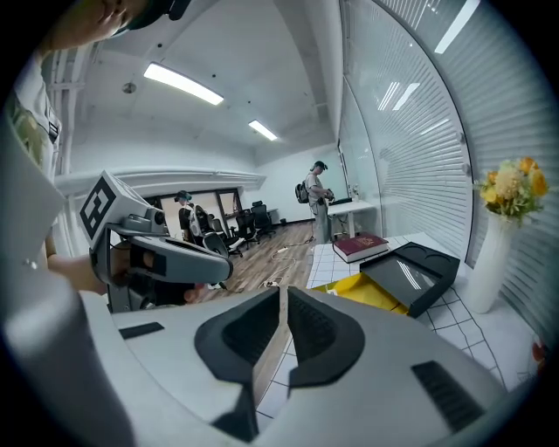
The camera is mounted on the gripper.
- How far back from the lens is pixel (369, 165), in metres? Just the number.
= 1.30
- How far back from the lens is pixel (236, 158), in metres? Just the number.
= 3.75
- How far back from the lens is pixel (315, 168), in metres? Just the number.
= 2.12
